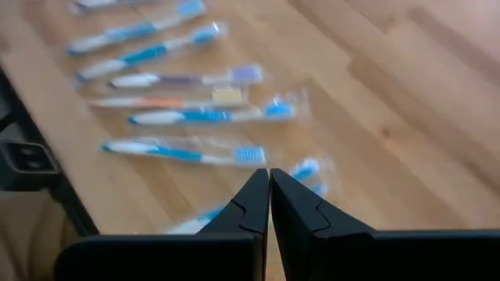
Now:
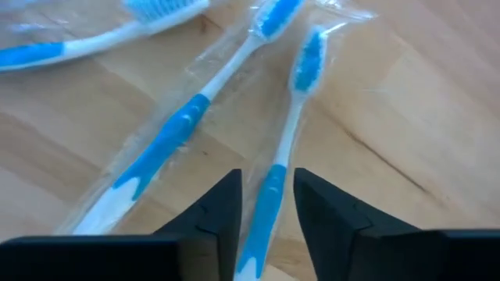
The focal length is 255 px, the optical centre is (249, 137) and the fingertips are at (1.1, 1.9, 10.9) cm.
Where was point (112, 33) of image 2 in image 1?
[223, 159]
